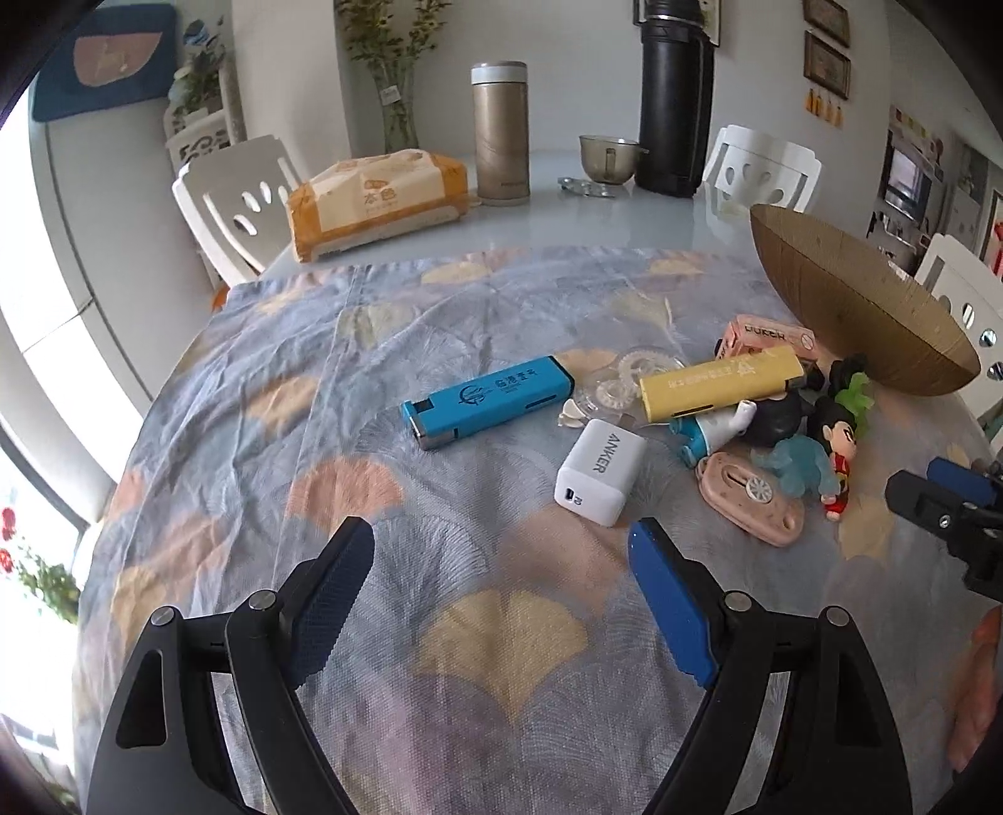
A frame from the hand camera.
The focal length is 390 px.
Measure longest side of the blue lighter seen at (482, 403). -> 80mm.
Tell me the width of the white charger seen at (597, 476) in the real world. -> 26mm.
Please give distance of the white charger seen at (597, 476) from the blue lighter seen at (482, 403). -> 66mm.
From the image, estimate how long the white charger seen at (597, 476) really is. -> 36mm.
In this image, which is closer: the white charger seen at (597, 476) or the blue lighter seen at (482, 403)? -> The white charger.
